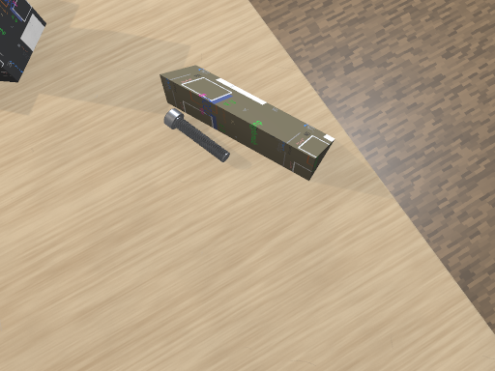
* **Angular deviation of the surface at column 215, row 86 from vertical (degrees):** 45°
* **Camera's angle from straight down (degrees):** 21°
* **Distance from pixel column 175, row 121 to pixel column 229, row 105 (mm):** 50 mm
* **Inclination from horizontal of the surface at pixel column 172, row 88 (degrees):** 90°
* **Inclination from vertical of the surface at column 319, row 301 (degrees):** 90°
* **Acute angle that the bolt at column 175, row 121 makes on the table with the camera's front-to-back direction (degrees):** 51°
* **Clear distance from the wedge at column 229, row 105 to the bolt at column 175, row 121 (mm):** 5 mm
